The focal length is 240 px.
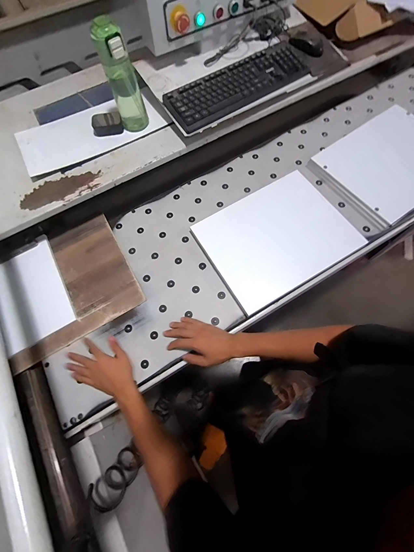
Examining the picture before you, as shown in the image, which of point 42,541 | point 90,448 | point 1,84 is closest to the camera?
point 42,541

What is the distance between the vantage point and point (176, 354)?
58.6 centimetres

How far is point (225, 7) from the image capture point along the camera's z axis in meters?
0.648

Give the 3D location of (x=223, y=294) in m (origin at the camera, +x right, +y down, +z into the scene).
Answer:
(0.043, 0.049, 0.635)

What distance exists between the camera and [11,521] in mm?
277

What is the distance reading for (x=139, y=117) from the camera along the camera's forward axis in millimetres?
674

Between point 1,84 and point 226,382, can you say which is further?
point 226,382

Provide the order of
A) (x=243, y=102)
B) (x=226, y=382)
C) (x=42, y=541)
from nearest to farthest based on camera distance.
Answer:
1. (x=42, y=541)
2. (x=243, y=102)
3. (x=226, y=382)

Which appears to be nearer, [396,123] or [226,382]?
[396,123]

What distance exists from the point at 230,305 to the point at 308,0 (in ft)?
3.387

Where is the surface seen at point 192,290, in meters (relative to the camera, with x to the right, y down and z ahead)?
(-0.040, 0.038, 0.646)

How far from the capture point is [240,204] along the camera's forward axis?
72.4 centimetres

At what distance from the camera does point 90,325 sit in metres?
0.621

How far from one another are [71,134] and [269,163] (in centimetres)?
59.5

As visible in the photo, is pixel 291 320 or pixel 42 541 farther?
pixel 291 320

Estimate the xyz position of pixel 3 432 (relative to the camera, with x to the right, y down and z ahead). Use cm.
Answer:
(-26.7, 20.5, 31.5)

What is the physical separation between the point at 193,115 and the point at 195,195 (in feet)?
0.681

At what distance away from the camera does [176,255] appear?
26.88 inches

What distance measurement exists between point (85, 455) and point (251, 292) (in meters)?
0.550

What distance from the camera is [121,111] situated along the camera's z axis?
0.649 meters

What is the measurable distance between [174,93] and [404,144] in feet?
2.500

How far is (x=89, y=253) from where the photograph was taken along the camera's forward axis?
68.8 cm

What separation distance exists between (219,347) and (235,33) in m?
0.904
